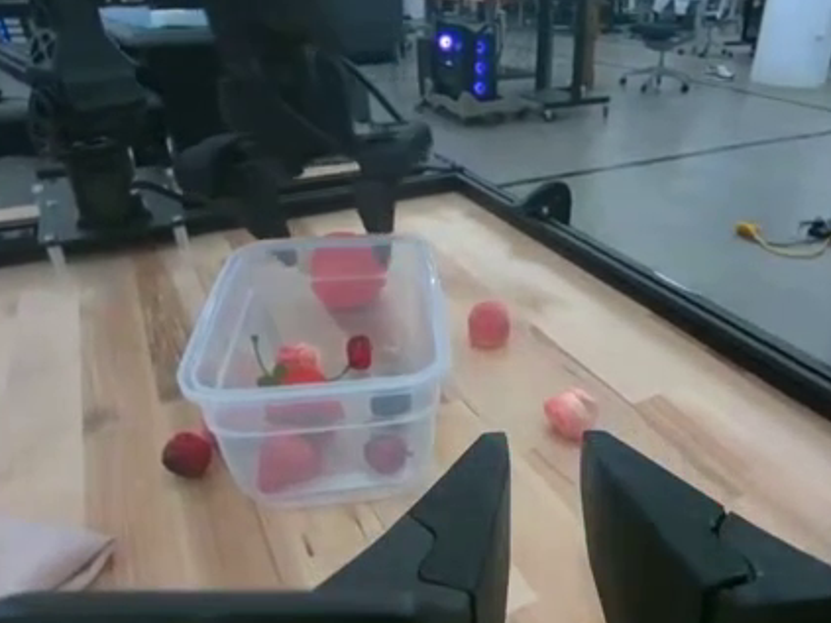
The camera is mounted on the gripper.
[request] Please indicate whether the gripper jaws are to the right or left of the strawberry seen at (291, 466) in the image.
[reply] right
[request] Please state how far the strawberry seen at (291, 466) has to travel left/right, up/down and forward/back, in directions relative to the camera, to get to the tiny red berry seen at (356, 344). Answer in centimetres. Round it.
[reply] 1 right / 6 up / 12 forward
